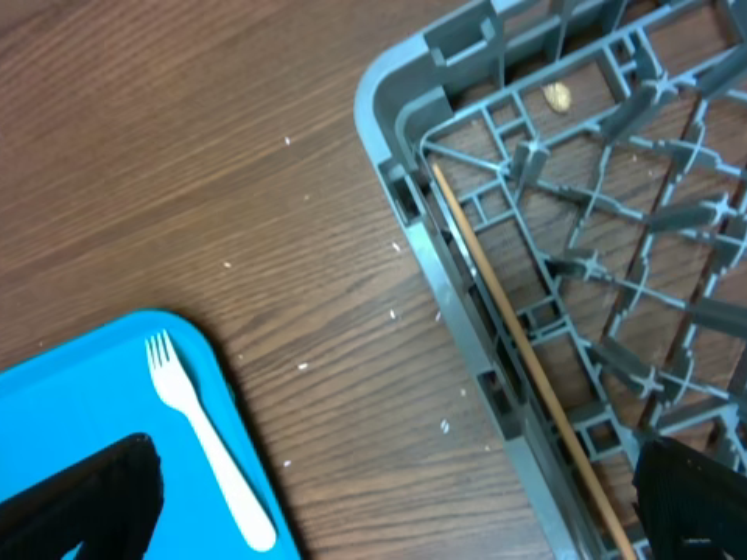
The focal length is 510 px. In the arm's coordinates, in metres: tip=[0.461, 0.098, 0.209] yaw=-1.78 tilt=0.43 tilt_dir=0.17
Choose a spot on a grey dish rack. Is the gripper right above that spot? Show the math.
Grey dish rack: at (456, 70)
Going straight down, the gripper lands at: (458, 324)
Gap right in the image ≈ 0.002 m
Gap up in the image ≈ 0.126 m
Image right, in the arm's axes = (cos(yaw), sin(yaw)) = (cos(-1.78), sin(-1.78)) = (-0.208, -0.978)
Image up, in the arm's axes = (-sin(yaw), cos(yaw)) = (0.978, -0.208)
Move = gap right × image right + gap up × image up = 0.002 × (-0.208, -0.978) + 0.126 × (0.978, -0.208) = (0.123, -0.028) m
New position = tip + move = (0.461, 0.098) + (0.123, -0.028) = (0.584, 0.070) m
Distance to move = √(0.123² + (-0.028)²) = 0.126 m
Lined up (within 0.02 m)? 0.126 ≥ 0.02, so no
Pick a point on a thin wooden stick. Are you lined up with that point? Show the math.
Thin wooden stick: at (525, 349)
Going straight down, the gripper lands at: (458, 324)
Gap right in the image ≈ 0.037 m
Gap up in the image ≈ -0.011 m
Image right, in the arm's axes = (cos(yaw), sin(yaw)) = (cos(-1.78), sin(-1.78)) = (-0.208, -0.978)
Image up, in the arm's axes = (-sin(yaw), cos(yaw)) = (0.978, -0.208)
Move = gap right × image right + gap up × image up = 0.037 × (-0.208, -0.978) + (-0.011) × (0.978, -0.208) = (-0.018, -0.034) m
New position = tip + move = (0.461, 0.098) + (-0.018, -0.034) = (0.443, 0.064) m
Distance to move = √((-0.018)² + (-0.034)²) = 0.038 m
Lined up (within 0.02 m)? 0.038 ≥ 0.02, so no
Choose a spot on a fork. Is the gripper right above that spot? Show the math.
Fork: at (173, 383)
Going straight down, the gripper lands at: (458, 324)
Gap right in the image ≈ -0.186 m
Gap up in the image ≈ -0.044 m
Image right, in the arm's axes = (cos(yaw), sin(yaw)) = (cos(-1.78), sin(-1.78)) = (-0.208, -0.978)
Image up, in the arm's axes = (-sin(yaw), cos(yaw)) = (0.978, -0.208)
Move = gap right × image right + gap up × image up = -0.186 × (-0.208, -0.978) + (-0.044) × (0.978, -0.208) = (-0.004, 0.191) m
New position = tip + move = (0.461, 0.098) + (-0.004, 0.191) = (0.457, 0.289) m
Distance to move = √((-0.004)² + 0.191²) = 0.191 m
Lined up (within 0.02 m)? 0.191 ≥ 0.02, so no
